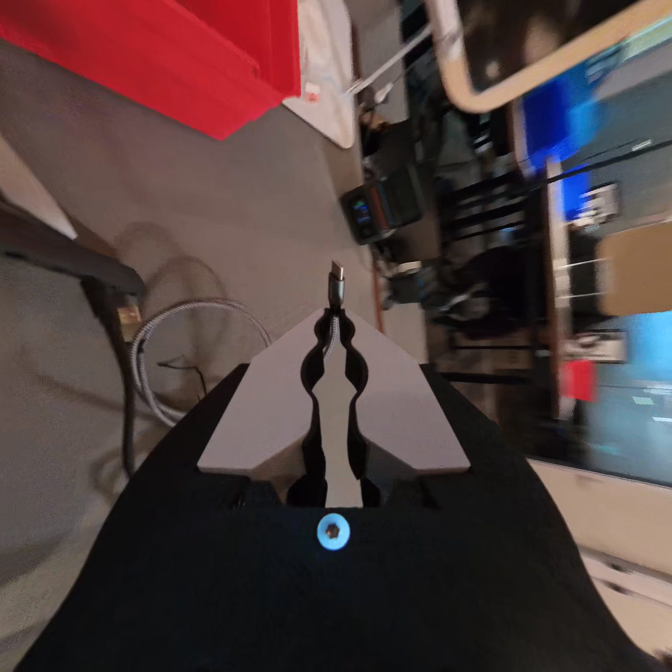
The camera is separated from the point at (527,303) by 1.40 m.
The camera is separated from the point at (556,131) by 1.29 m.
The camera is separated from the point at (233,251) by 0.28 m.
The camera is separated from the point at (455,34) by 0.28 m.
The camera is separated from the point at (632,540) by 2.90 m.
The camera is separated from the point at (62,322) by 0.18 m.
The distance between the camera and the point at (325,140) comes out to 0.38 m.
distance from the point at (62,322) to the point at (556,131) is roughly 1.87 m
